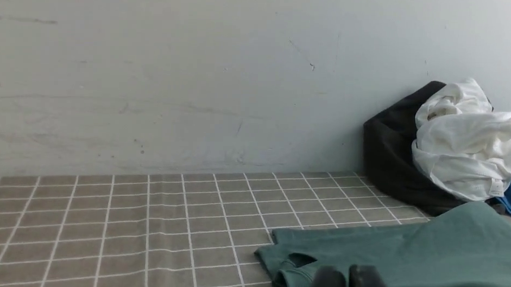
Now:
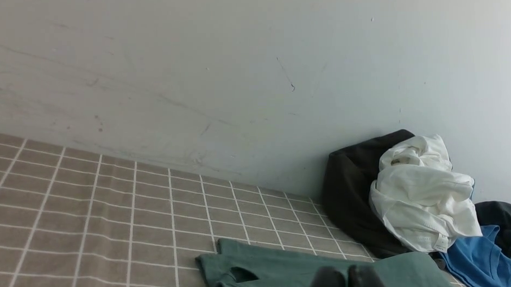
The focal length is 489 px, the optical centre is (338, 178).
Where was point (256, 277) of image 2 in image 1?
[314, 259]
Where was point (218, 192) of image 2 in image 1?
[264, 186]
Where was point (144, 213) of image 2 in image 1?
[199, 220]
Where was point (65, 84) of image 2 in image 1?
[100, 116]
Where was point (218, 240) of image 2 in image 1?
[272, 231]
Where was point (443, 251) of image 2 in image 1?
[500, 195]
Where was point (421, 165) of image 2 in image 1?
[458, 113]
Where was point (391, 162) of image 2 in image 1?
[428, 117]
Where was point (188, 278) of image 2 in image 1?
[250, 272]
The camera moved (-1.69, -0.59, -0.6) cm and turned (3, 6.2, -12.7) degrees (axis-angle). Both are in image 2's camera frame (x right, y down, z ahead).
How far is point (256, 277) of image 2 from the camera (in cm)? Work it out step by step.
Match in image 1: (314, 259)
Lens distortion: small
Without the rotation = (314, 259) rotated by (-3, -6.2, 12.7) degrees = (240, 273)
Shift in x = 240 - 256 = -16 px
Pixels from centre = 240 - 338 = -98 px
Depth = (focal length · move right - pixels from centre · move ahead) / shift = (489 · (-1.69) - (-98) · (-0.6)) / (-16) = (-826.41 - 58.8) / (-16) = -885.21 / (-16) = 55.3 cm
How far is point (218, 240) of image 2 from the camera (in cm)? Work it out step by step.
Match in image 1: (272, 231)
Lens distortion: small
Without the rotation = (272, 231) rotated by (-3, -6.2, 12.7) degrees = (204, 236)
Shift in x = 204 - 218 = -14 px
Pixels from centre = 204 - 338 = -134 px
Depth = (focal length · move right - pixels from centre · move ahead) / shift = (489 · (-1.69) - (-134) · (-0.6)) / (-14) = (-826.41 - 80.4) / (-14) = -906.81 / (-14) = 64.8 cm
